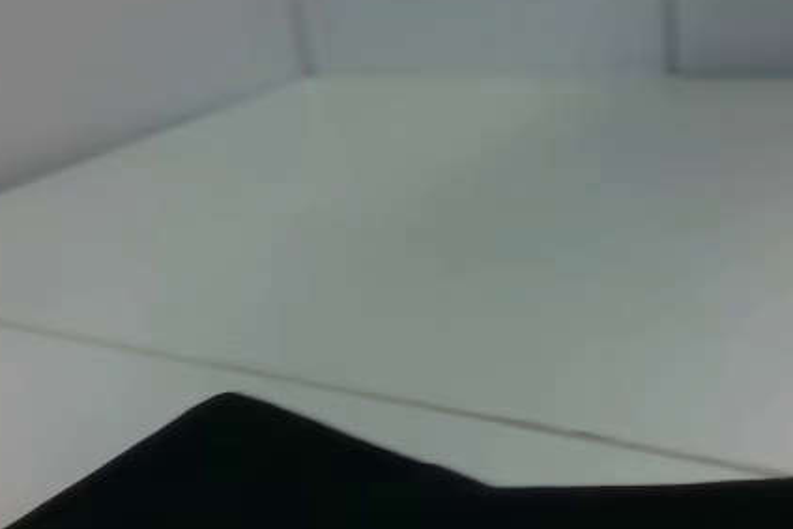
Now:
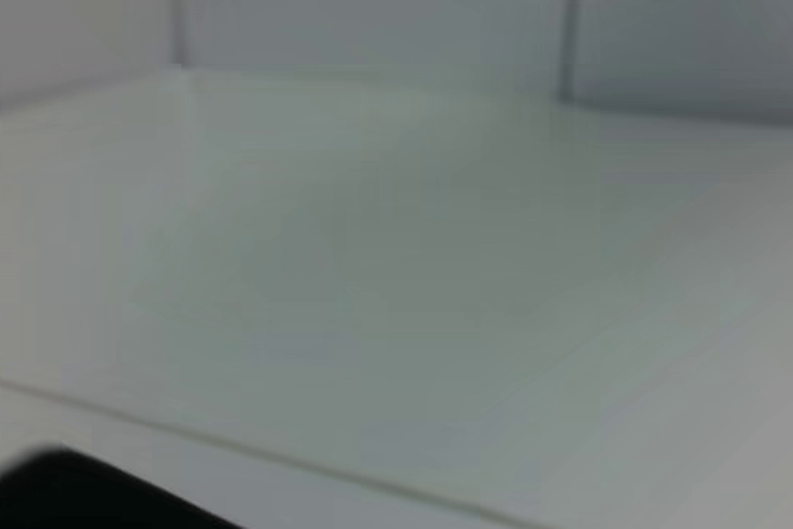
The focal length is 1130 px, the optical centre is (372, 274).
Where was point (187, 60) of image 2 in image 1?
[313, 71]
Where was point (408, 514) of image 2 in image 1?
[521, 434]
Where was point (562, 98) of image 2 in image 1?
[665, 69]
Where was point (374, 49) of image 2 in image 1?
[484, 43]
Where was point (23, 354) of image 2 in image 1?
[192, 332]
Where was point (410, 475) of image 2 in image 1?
[523, 404]
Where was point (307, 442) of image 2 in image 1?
[434, 384]
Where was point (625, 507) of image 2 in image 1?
[711, 417]
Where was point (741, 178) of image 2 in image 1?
out of view
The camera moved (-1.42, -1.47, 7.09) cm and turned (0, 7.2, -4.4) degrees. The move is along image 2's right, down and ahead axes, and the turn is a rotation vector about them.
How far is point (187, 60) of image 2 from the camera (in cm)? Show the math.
In image 1: (313, 71)
Lens distortion: small
Corrected for the turn = (313, 71) rotated by (0, -7.2, 4.4) degrees = (185, 59)
Parallax in x = 185 − 187 = -2 px, too small to triangulate
Estimated depth ≈ 112.1 cm
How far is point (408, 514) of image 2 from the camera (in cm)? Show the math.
In image 1: (521, 434)
Lens distortion: small
Corrected for the turn = (521, 434) rotated by (0, -7.2, 4.4) degrees = (366, 438)
Parallax in y = 438 − 514 = -76 px
Pixels from centre = 438 − 274 = 164 px
Depth = (focal length × move down − pixels from centre × move ahead) ÷ parallax = (1130 × (-1.47) − 164 × 7.09) ÷ (-76) = (-1661.1 − 1162.76) ÷ (-76) = -2823.86 ÷ (-76) = 37.2 cm
